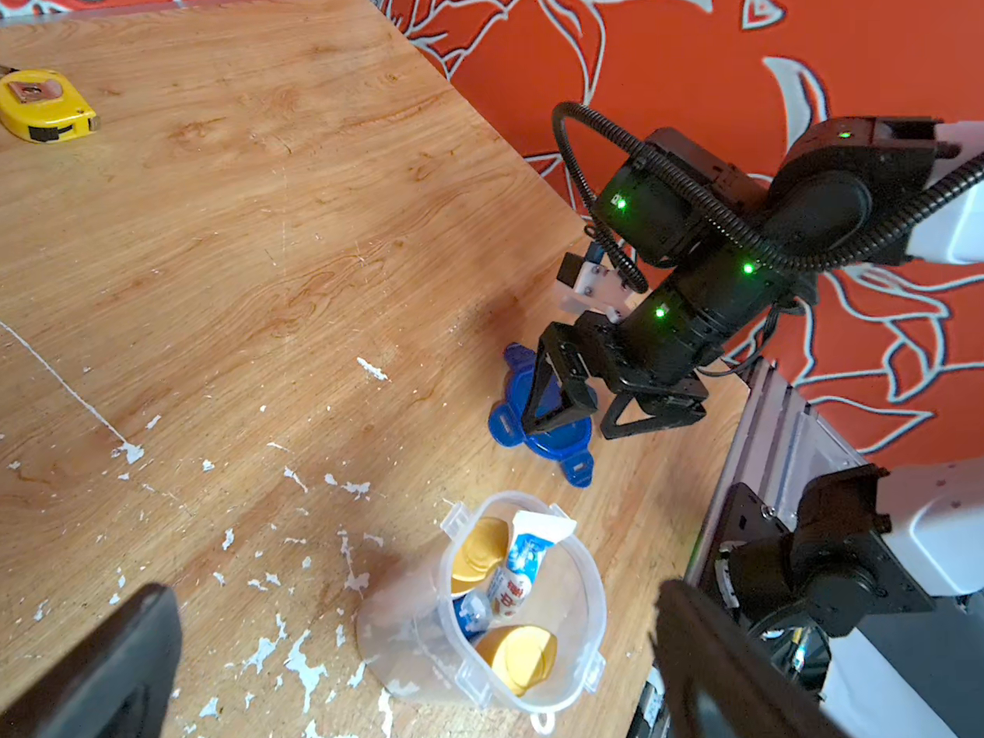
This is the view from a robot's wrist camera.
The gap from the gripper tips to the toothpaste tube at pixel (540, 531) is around 16.5 centimeters.
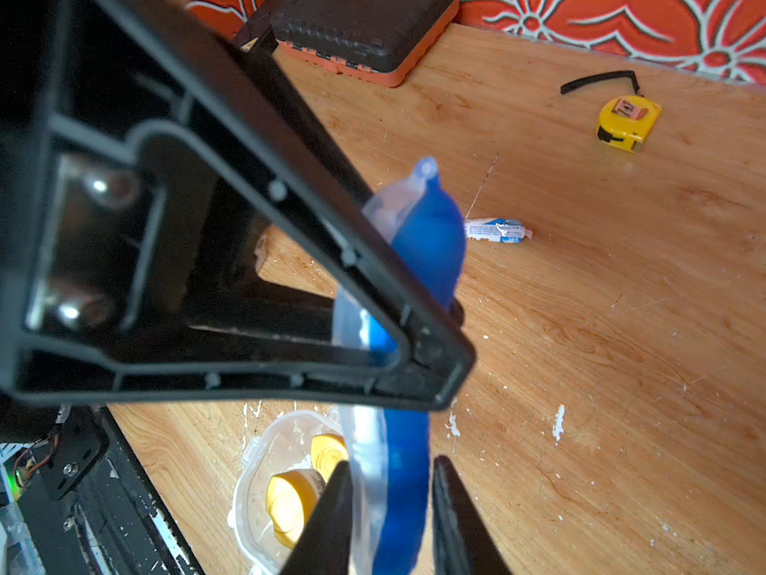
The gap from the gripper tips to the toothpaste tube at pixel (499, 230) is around 30.4 centimeters.
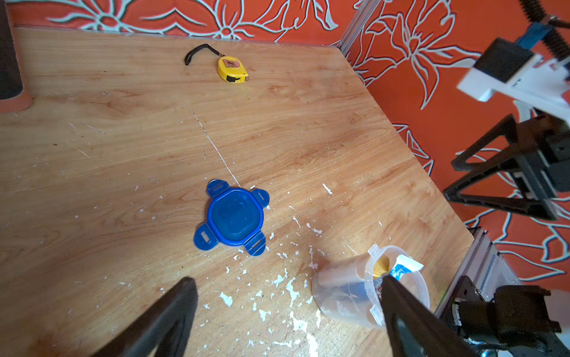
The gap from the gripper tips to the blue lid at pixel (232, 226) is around 22.2 centimeters.
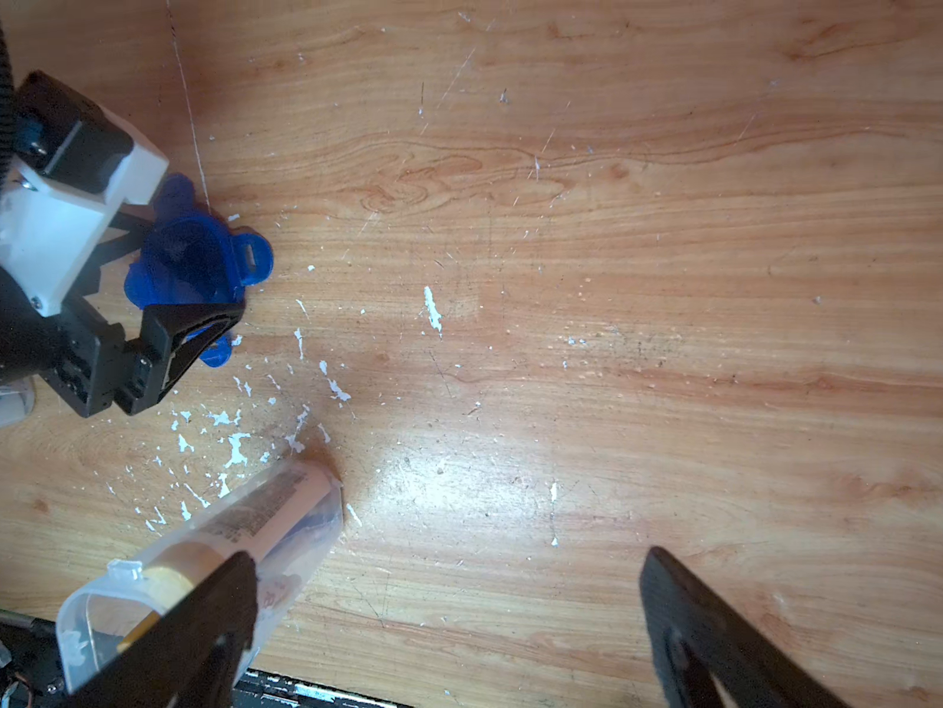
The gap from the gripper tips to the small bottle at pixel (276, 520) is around 18.2 centimeters.
